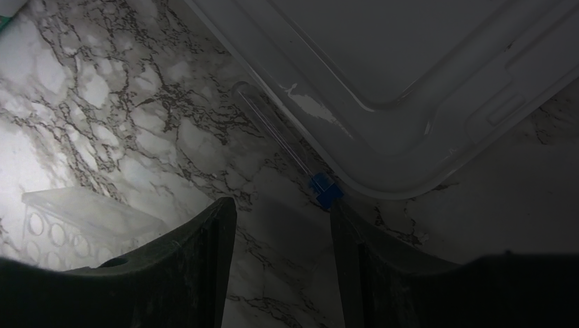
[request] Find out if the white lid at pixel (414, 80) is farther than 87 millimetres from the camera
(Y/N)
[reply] Y.
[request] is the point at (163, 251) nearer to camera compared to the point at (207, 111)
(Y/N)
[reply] Y.
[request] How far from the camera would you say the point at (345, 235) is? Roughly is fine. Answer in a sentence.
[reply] The point at (345, 235) lies at roughly 101 millimetres from the camera.
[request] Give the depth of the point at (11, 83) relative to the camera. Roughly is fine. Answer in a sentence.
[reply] The camera is separated from the point at (11, 83) by 230 millimetres.
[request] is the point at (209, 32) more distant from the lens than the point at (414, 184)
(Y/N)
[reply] Y.
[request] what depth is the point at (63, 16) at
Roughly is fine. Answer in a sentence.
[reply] The point at (63, 16) has a depth from the camera of 210 millimetres.
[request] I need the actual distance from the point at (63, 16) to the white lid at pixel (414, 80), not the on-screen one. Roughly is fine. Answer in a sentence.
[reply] The distance separating the point at (63, 16) and the white lid at pixel (414, 80) is roughly 235 millimetres.
